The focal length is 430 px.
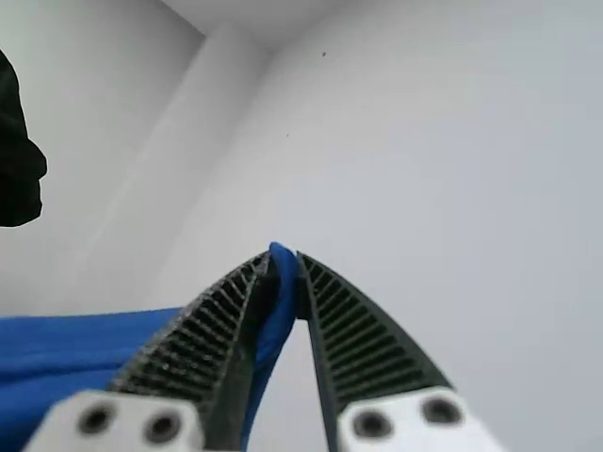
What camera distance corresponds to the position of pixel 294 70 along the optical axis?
1.14 metres

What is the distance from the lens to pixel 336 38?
3.337 feet

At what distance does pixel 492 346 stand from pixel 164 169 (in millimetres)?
1039

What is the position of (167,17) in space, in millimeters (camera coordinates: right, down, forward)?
(-403, -632, 1342)

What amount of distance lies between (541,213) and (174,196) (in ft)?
3.32

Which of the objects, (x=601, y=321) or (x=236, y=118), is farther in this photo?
(x=236, y=118)

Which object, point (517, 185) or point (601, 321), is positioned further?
point (517, 185)

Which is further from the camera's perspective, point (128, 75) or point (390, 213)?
point (128, 75)

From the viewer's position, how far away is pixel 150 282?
1182 mm

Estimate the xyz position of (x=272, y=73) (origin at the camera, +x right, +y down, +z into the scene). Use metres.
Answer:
(-0.070, -0.434, 1.273)

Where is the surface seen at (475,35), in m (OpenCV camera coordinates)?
(0.254, -0.263, 0.611)

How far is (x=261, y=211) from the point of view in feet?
2.88

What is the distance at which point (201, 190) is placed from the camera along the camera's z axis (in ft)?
4.13

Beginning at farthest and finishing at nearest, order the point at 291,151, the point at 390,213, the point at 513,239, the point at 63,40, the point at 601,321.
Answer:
the point at 63,40 > the point at 291,151 > the point at 390,213 > the point at 513,239 > the point at 601,321

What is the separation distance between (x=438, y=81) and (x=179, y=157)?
82.2 centimetres

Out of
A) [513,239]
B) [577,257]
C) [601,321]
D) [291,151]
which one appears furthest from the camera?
[291,151]

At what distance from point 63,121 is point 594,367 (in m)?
1.29

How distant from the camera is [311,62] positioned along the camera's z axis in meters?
1.07

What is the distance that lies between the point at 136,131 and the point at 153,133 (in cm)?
9.0

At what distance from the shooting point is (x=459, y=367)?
0.39 meters

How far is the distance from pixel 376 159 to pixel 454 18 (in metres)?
0.26

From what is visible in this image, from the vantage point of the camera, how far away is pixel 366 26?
3.019 ft

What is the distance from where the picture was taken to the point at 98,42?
1.23m
